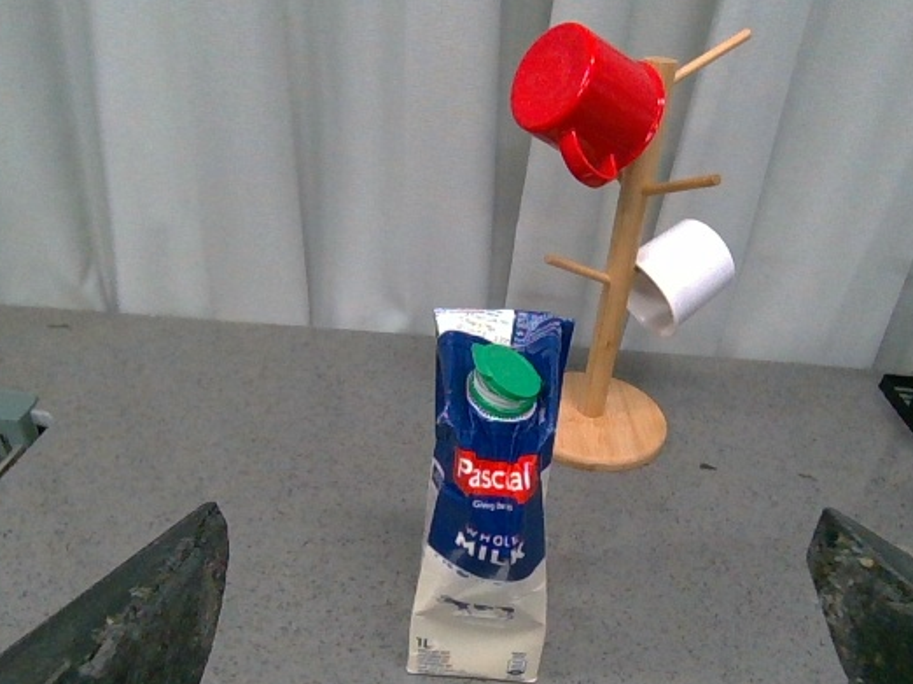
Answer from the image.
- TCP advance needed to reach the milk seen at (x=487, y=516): 15.7 centimeters
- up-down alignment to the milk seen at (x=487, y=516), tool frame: down 12.2 centimeters
